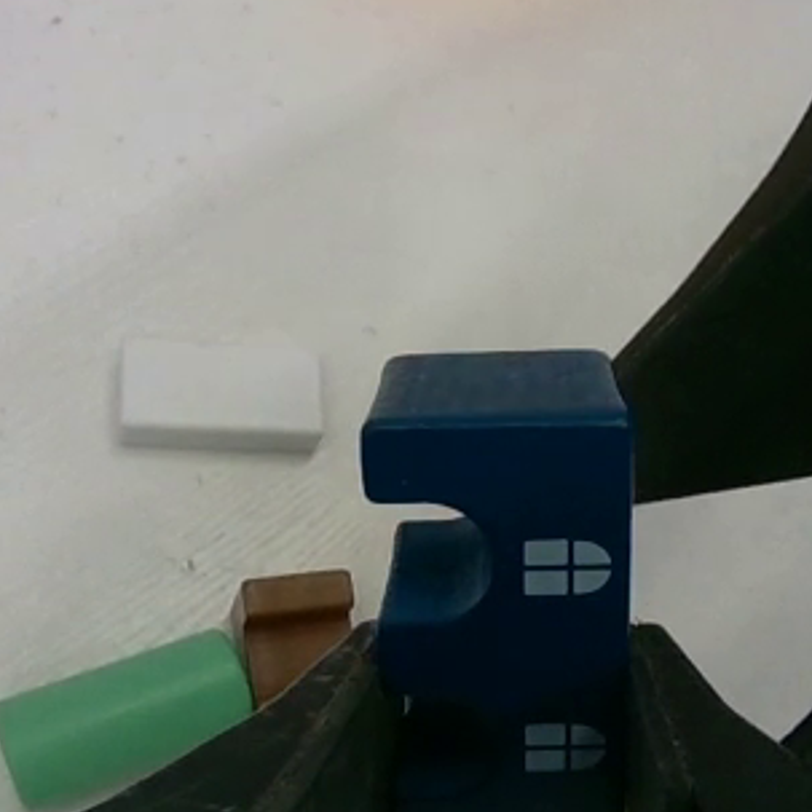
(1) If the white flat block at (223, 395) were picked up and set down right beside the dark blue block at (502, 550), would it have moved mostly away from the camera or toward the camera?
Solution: toward the camera
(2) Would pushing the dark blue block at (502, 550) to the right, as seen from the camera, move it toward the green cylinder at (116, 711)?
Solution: no
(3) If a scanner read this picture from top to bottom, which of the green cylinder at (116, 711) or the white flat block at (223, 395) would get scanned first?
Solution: the white flat block
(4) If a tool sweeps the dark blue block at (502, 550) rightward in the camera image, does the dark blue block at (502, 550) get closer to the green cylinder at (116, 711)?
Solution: no
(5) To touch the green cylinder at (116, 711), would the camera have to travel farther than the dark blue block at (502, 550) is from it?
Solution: yes
